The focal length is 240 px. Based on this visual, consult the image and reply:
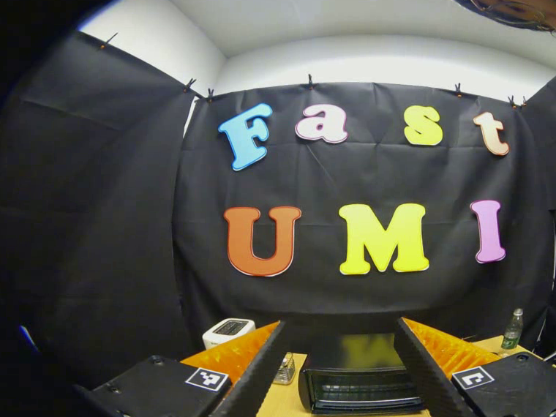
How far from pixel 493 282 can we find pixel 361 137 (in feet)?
2.784

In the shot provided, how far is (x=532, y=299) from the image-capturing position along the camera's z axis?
41.7 centimetres

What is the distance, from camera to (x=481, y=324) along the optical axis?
1.722ft

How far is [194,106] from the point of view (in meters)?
1.026

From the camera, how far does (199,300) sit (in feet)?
2.773

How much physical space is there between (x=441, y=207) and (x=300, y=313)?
66.8 cm

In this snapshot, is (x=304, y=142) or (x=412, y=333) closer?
(x=412, y=333)

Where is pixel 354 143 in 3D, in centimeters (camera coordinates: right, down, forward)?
(28.4, -29.5, 84.3)

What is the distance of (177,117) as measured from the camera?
90.3 centimetres

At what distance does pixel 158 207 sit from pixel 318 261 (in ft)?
2.088

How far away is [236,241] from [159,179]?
1.354 ft

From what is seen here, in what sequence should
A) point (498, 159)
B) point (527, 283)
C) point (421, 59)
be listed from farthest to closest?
point (421, 59) → point (498, 159) → point (527, 283)

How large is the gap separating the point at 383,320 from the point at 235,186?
2.546ft

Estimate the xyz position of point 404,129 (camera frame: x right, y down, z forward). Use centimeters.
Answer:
(49.2, -38.3, 80.8)

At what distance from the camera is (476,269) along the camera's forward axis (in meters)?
0.580

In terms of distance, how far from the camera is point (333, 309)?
692mm

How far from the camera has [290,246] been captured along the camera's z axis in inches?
31.07

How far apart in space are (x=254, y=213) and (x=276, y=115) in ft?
1.598

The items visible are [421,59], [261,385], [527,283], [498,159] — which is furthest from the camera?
[421,59]

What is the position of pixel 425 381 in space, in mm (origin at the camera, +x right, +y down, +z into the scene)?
(58, 89, 60)

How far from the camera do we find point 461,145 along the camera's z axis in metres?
0.719

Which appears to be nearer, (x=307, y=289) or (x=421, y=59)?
(x=307, y=289)

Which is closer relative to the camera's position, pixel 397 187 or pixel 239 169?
pixel 397 187
